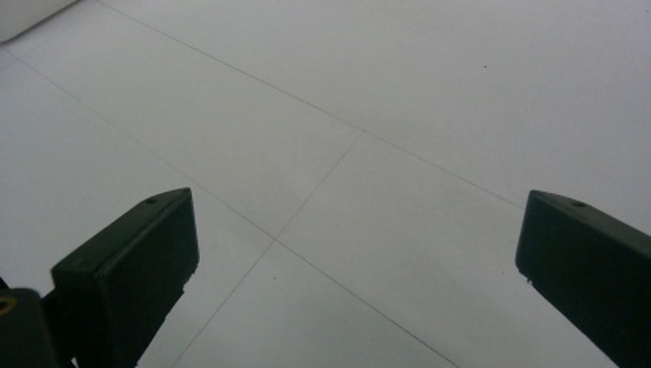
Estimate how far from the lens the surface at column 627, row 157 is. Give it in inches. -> Estimated at 7.8 inches.
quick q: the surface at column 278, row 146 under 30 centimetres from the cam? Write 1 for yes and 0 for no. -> 1
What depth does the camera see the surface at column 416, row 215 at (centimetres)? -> Its depth is about 19.2 centimetres.
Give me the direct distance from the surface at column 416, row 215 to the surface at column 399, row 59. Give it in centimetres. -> 13.2 centimetres or so.
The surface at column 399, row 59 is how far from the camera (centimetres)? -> The camera is 25.8 centimetres from the surface at column 399, row 59.
